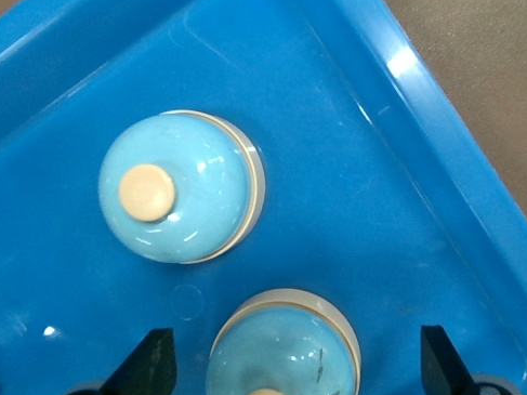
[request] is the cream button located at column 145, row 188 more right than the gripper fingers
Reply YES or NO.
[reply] NO.
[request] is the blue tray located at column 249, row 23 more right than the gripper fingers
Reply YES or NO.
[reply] NO.
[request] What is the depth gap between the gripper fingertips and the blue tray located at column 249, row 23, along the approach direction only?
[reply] Approx. 3.2 cm.
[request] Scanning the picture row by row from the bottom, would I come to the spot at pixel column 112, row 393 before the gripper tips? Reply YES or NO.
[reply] YES.
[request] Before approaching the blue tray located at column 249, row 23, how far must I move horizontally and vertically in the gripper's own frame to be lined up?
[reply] 2.2 cm to the left, then 12.6 cm up.
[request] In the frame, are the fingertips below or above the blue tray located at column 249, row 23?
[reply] Below.
